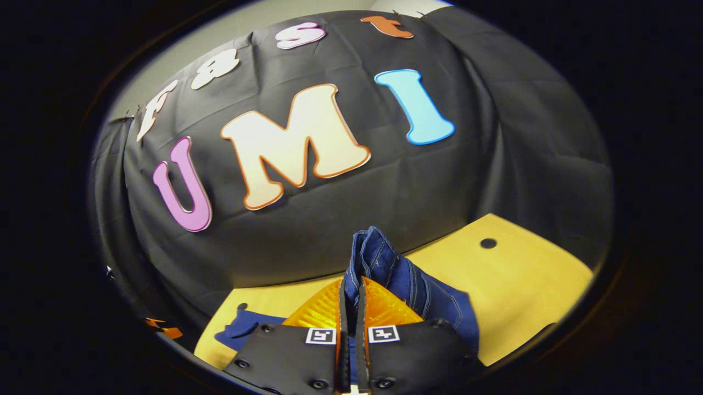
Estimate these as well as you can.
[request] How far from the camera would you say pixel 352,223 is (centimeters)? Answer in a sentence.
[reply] It's about 50.3 cm away.
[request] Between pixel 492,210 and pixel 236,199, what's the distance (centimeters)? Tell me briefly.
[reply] 102.5 cm or so.
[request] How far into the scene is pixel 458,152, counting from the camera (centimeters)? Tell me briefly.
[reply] Approximately 50.3 cm.
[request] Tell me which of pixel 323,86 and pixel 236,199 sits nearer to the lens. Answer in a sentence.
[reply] Pixel 323,86 is in front.
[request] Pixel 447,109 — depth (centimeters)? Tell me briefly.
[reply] Close to 45.6 cm.
